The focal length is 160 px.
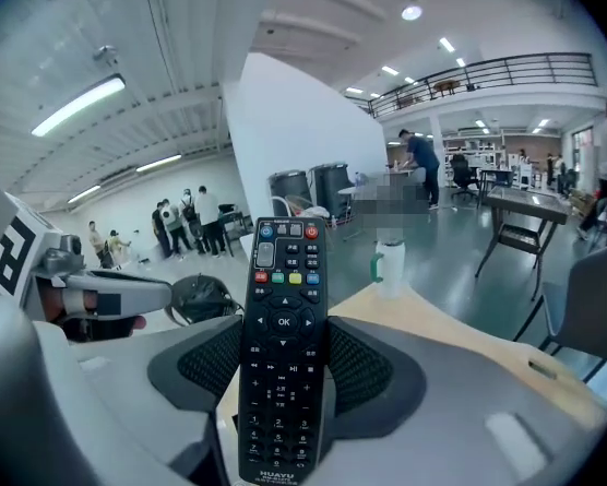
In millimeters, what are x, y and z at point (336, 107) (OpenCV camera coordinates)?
(777, -2911, 2957)

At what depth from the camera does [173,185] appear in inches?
143.02

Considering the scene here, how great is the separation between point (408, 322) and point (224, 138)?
14.813ft

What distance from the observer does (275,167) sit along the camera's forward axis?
237.7 centimetres

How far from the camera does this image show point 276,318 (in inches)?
3.49

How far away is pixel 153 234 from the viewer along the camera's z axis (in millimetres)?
3685

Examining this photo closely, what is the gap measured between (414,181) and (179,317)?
4.253 metres

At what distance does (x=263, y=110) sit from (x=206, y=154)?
2798 millimetres

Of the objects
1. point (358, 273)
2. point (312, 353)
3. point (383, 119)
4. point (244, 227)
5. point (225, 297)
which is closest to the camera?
point (312, 353)

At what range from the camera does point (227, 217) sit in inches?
122.51

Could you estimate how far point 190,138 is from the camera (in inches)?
112.33

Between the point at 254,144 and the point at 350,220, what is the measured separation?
2.025 metres

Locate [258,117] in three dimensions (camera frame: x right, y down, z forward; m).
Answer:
(-0.648, -1.891, 2.056)

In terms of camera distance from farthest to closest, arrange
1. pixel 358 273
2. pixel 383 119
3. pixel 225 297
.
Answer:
pixel 383 119 → pixel 358 273 → pixel 225 297

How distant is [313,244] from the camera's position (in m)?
0.101

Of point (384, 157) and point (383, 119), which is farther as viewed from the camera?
point (383, 119)

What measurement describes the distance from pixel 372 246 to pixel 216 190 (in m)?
4.288

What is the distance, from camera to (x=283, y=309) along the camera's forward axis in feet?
0.293

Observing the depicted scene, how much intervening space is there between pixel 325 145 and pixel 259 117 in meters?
1.372

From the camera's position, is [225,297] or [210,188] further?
[210,188]

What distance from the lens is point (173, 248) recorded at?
399.0 cm

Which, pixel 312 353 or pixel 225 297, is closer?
pixel 312 353

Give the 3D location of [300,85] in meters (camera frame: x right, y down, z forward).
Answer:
(0.014, -2.993, 2.425)
